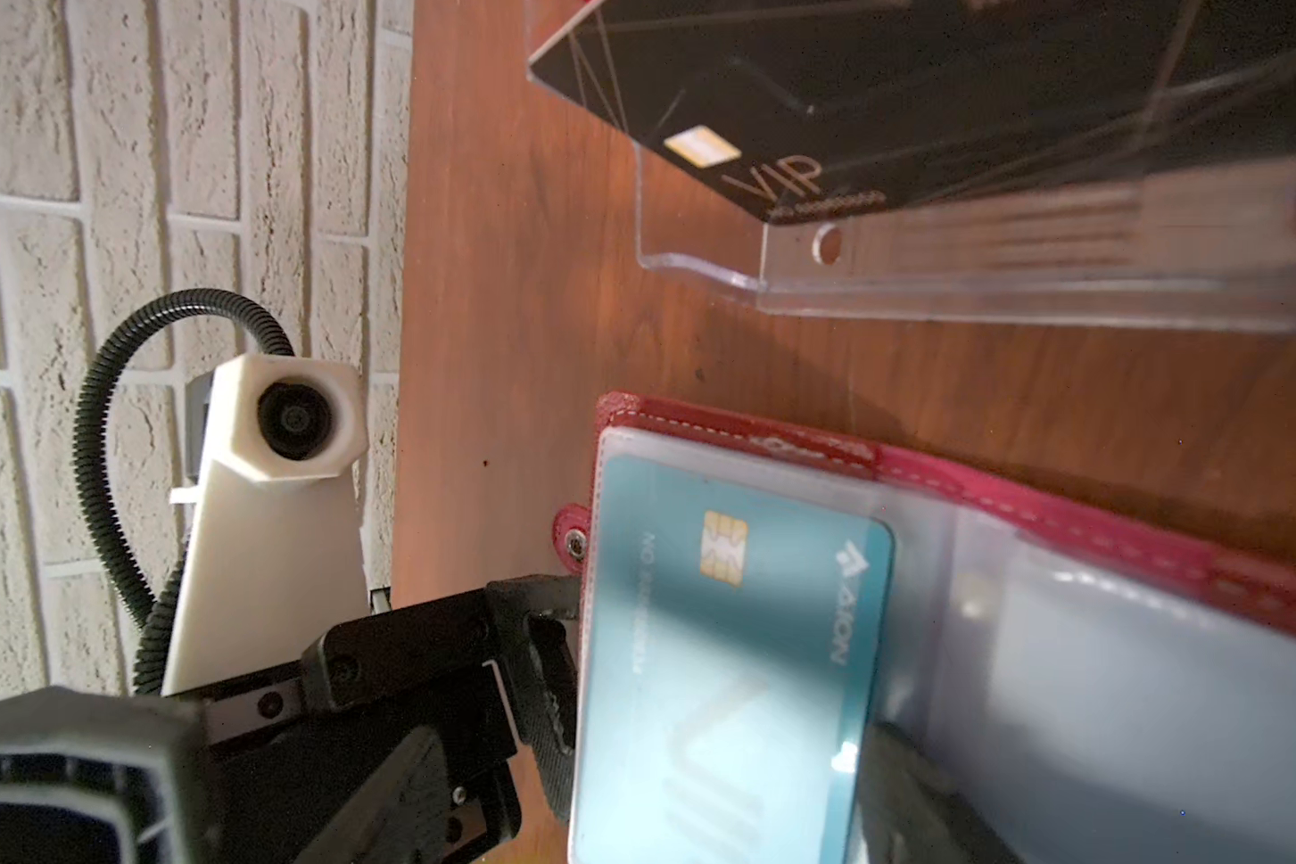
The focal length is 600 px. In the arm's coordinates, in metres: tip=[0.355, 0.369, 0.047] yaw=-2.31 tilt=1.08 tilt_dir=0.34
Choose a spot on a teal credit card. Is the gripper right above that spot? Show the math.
Teal credit card: at (736, 577)
Going straight down, the gripper lands at: (645, 761)
Error right in the picture ≈ 0.001 m
Error up in the picture ≈ 0.025 m
Picture right, in the arm's axes = (cos(yaw), sin(yaw)) = (cos(-2.31), sin(-2.31)) = (-0.674, -0.739)
Picture up, in the arm's axes = (-sin(yaw), cos(yaw)) = (0.739, -0.674)
Move = error right × picture right + error up × picture up = 0.001 × (-0.674, -0.739) + 0.025 × (0.739, -0.674) = (0.018, -0.018) m
Goal = tip + move = (0.355, 0.369) + (0.018, -0.018) = (0.373, 0.351) m
Length of the move = √(0.018² + (-0.018)²) = 0.025 m
Lined up (within 0.02 m)? 0.025 ≥ 0.02, so no
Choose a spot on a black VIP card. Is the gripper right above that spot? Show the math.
Black VIP card: at (849, 53)
Going straight down, the gripper lands at: (645, 761)
Error right in the picture ≈ 0.035 m
Error up in the picture ≈ 0.088 m
Picture right, in the arm's axes = (cos(yaw), sin(yaw)) = (cos(-2.31), sin(-2.31)) = (-0.674, -0.739)
Picture up, in the arm's axes = (-sin(yaw), cos(yaw)) = (0.739, -0.674)
Move = error right × picture right + error up × picture up = 0.035 × (-0.674, -0.739) + 0.088 × (0.739, -0.674) = (0.041, -0.085) m
Goal = tip + move = (0.355, 0.369) + (0.041, -0.085) = (0.396, 0.284) m
Length of the move = √(0.041² + (-0.085)²) = 0.094 m
Lined up (within 0.02 m)? 0.094 ≥ 0.02, so no
